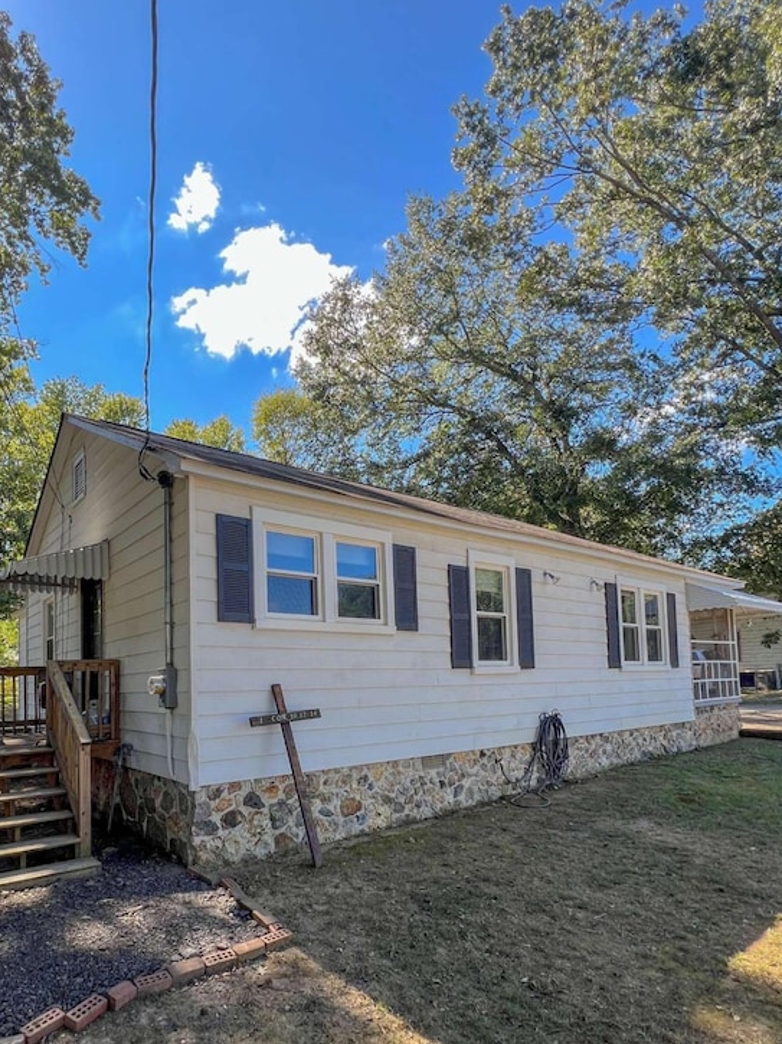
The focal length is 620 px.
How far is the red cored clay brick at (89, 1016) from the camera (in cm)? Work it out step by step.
Edges: (65, 1028), (107, 999)
Physical size ≈ 24.3 cm
Size in pixels = √((107 − 65)² + (1028 − 999)²) = 51 px
Depth = focal length × physical size / size in pixels = 620 × 24.3 / 51 = 295.4 cm
